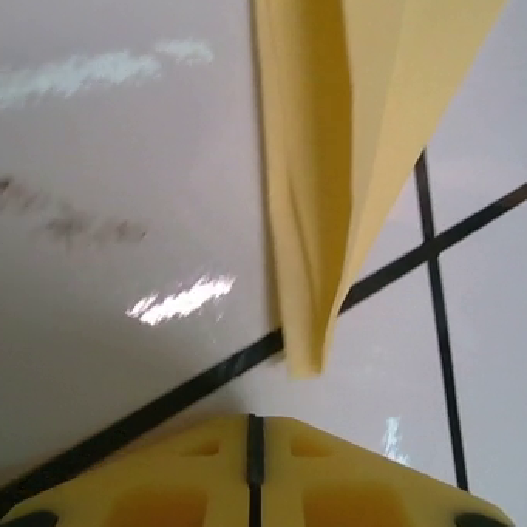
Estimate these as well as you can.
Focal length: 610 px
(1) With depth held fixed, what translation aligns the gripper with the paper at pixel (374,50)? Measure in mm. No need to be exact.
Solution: 20 mm to the right and 53 mm up
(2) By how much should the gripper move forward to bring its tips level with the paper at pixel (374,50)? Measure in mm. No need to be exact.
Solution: 35 mm
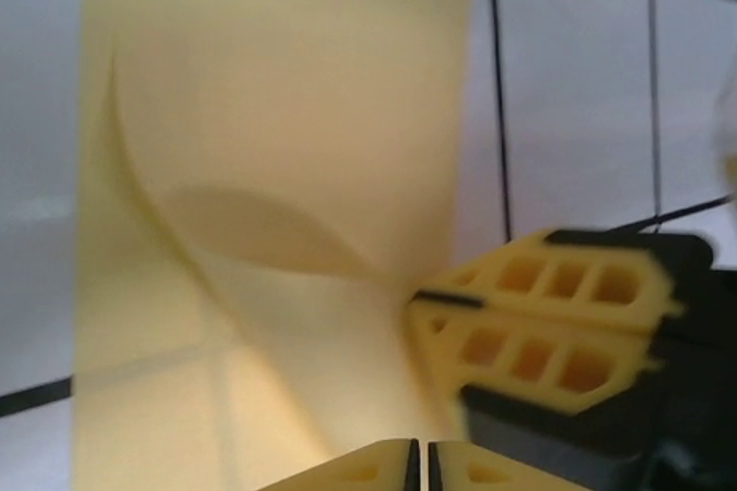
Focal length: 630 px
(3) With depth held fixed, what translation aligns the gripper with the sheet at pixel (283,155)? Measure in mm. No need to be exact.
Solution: 31 mm to the left and 26 mm up
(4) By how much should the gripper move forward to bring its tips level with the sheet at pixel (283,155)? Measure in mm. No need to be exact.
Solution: 66 mm
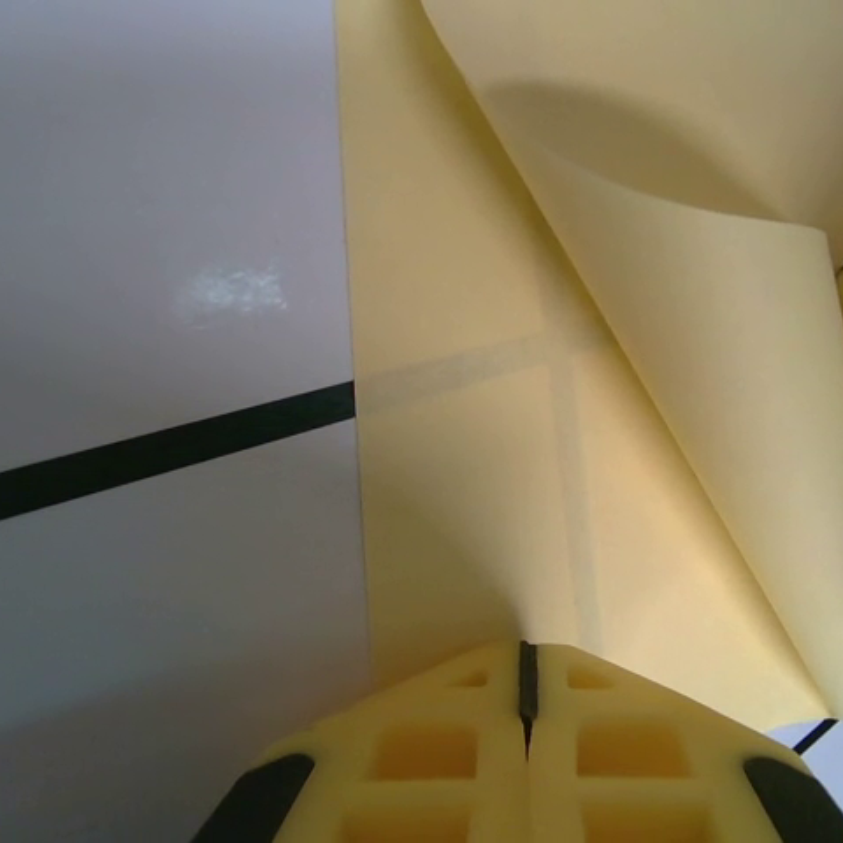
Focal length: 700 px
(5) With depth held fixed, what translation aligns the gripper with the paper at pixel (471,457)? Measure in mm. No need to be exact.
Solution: 7 mm to the left and 31 mm up
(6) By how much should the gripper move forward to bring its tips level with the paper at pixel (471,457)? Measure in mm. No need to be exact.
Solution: 6 mm
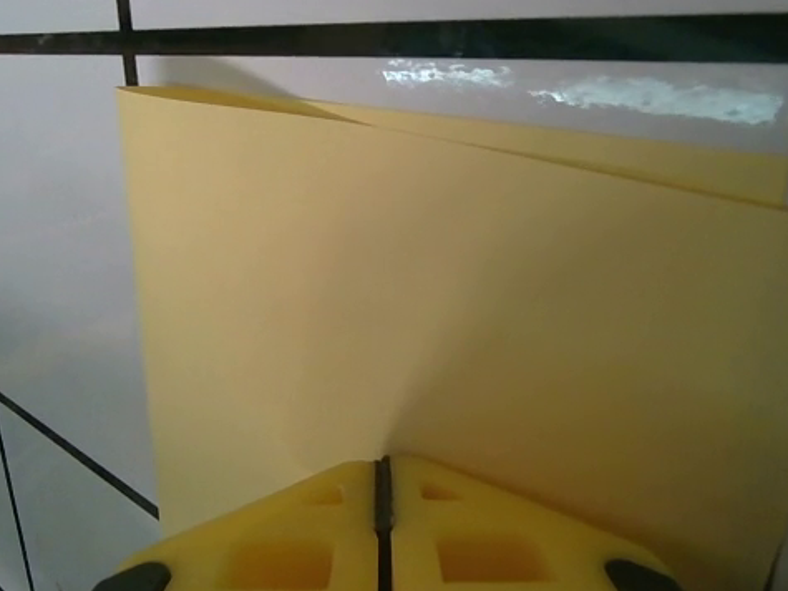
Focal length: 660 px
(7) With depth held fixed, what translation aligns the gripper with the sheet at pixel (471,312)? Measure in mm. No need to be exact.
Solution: 10 mm to the right and 32 mm up
